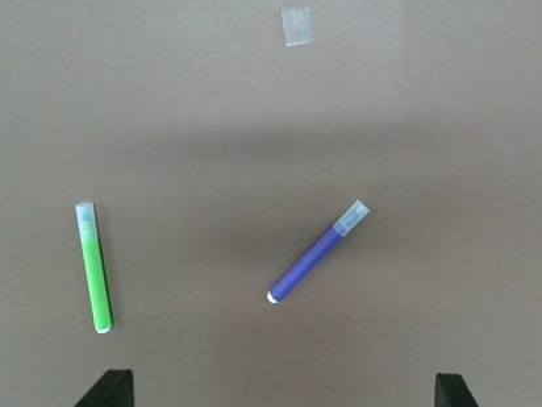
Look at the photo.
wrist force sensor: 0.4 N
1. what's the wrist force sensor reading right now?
the wrist force sensor reads 0.4 N.
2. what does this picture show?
it shows a green and a purple pen-like stick on a plain grey-brown surface, with dark gripper tips at the bottom.
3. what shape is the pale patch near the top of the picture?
roughly rectangular
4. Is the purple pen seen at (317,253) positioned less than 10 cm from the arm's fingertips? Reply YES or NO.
NO
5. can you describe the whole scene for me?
two pen-like sticks, one bright green and one bluish purple, lie apart on a plain grey-brown surface, each with a pale end. there's a small pale patch that looks like tape near the top, and two dark gripper tips show at the bottom edge.
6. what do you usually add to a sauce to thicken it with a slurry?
cornstarch mixed with cold water
